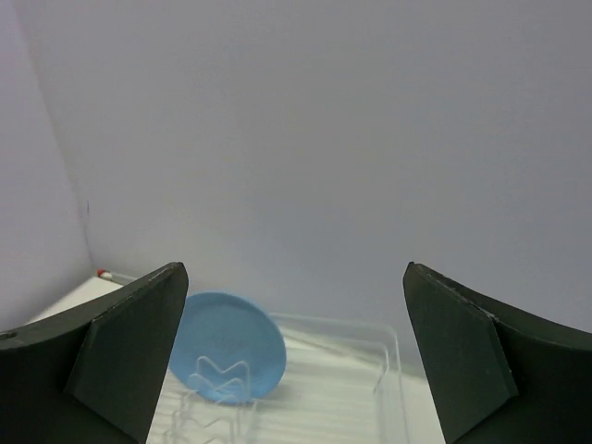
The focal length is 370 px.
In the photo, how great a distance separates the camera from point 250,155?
604mm

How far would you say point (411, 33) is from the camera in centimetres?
44.1

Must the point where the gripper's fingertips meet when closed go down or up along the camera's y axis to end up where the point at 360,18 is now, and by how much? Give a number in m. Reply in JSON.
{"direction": "up", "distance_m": 0.272}

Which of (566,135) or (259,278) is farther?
(259,278)

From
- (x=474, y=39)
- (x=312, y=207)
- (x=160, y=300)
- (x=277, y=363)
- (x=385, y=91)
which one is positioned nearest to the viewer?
(x=160, y=300)

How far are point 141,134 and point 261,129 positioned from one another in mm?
240

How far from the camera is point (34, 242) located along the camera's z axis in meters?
0.745

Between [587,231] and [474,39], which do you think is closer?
[474,39]

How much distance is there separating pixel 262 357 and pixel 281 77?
0.425 meters

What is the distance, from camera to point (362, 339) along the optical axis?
26.81 inches

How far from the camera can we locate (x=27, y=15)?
0.612m

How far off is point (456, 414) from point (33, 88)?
0.862 metres

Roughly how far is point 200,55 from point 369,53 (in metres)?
0.251

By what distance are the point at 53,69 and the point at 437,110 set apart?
659mm

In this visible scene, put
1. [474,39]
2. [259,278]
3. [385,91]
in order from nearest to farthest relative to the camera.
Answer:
[474,39] → [385,91] → [259,278]

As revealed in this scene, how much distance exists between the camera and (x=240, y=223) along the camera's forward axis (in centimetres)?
68.5

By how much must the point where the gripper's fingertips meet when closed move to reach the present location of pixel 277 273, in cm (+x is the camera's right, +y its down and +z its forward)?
(-2.9, 8.3, 56.9)

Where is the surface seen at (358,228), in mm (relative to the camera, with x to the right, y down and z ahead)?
(109, 14, 606)

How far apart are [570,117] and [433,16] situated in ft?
0.668

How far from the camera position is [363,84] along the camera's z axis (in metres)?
0.489

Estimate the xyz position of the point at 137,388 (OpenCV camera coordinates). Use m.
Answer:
(-0.045, 0.049, 0.105)

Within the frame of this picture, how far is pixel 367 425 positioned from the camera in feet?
1.768

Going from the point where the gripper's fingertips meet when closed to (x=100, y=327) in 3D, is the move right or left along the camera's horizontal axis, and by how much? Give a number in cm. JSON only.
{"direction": "left", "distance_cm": 4.6}

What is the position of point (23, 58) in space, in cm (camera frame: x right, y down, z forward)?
(-49.9, -30.0, 66.7)

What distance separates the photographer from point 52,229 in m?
0.778

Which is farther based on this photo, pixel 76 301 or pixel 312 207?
pixel 76 301

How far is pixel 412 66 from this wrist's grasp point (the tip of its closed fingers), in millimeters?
407
